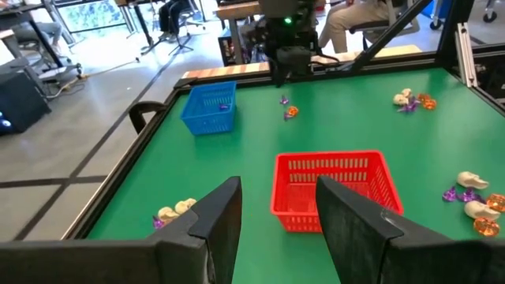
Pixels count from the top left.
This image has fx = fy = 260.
Q: In a 180-degree rotated copy of this photo, is the gripper to the right of the purple trinket located at (450, 194)?
A: yes
Q: Would tapping the small translucent orange pumpkin trinket located at (486, 226) from the left move it closer to the middle of the image?
A: no
